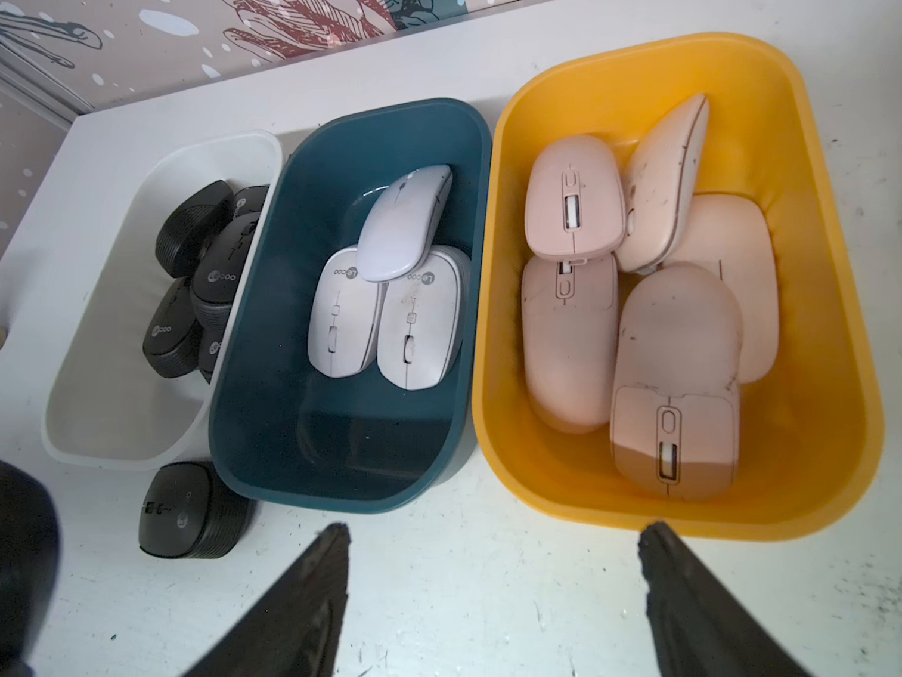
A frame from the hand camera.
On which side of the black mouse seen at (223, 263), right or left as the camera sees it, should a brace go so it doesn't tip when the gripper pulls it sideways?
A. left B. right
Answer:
B.
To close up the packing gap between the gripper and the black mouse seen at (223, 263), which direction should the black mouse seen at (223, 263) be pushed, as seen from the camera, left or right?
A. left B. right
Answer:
B.
